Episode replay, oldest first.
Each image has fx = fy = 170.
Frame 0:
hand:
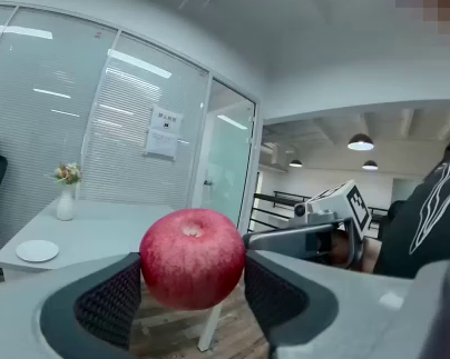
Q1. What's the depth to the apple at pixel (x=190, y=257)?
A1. It's about 0.08 m away.

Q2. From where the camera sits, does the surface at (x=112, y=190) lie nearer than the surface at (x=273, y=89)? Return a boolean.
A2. true

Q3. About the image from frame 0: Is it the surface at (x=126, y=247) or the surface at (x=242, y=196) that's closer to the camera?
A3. The surface at (x=126, y=247), it seems.

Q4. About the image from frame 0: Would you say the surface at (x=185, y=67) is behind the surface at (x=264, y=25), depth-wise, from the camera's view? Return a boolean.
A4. false

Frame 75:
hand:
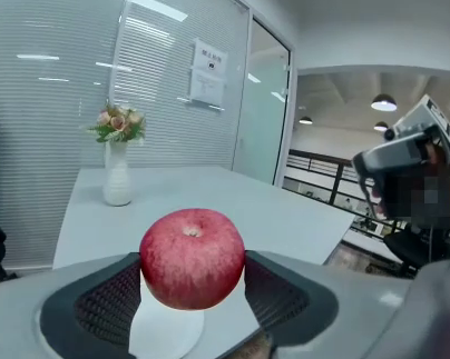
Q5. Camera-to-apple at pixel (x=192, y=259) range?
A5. Close to 0.08 m.

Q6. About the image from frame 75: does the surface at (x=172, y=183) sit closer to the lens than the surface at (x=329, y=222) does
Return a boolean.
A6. false

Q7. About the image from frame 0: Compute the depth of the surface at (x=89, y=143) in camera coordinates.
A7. Roughly 1.11 m from the viewpoint.

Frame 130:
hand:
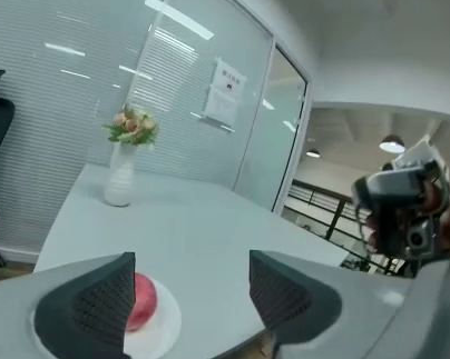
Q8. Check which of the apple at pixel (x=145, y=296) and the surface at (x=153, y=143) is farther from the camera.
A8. My answer is the surface at (x=153, y=143).

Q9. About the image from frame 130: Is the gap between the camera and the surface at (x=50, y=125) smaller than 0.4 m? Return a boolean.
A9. false

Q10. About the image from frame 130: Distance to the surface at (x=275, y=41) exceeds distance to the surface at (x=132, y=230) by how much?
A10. Something like 1.11 m.

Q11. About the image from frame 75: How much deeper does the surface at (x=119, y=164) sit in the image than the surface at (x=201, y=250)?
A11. Estimated 0.36 m.

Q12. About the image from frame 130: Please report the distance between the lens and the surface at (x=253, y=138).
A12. Looks like 1.64 m.

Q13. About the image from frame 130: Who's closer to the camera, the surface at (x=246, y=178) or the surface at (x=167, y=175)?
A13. It's the surface at (x=167, y=175).

